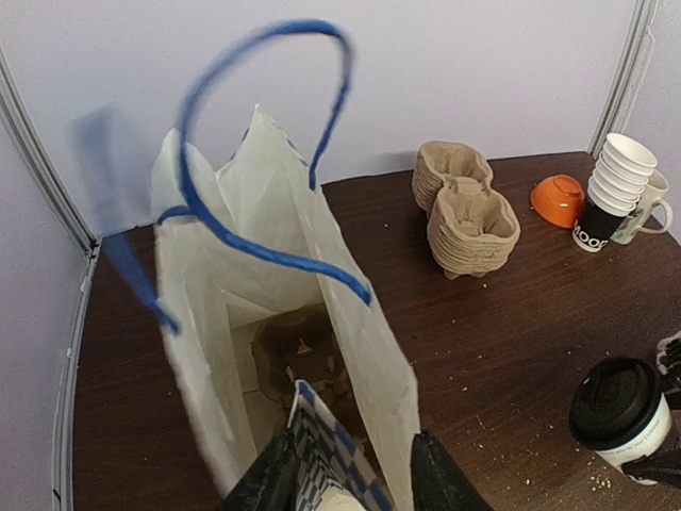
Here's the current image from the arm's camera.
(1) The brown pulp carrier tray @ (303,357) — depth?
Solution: 38.5 cm, roughly.
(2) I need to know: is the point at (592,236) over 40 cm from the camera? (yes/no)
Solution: Yes.
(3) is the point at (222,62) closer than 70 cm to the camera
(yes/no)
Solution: Yes.
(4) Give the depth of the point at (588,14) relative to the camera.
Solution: 48.4 cm or so.
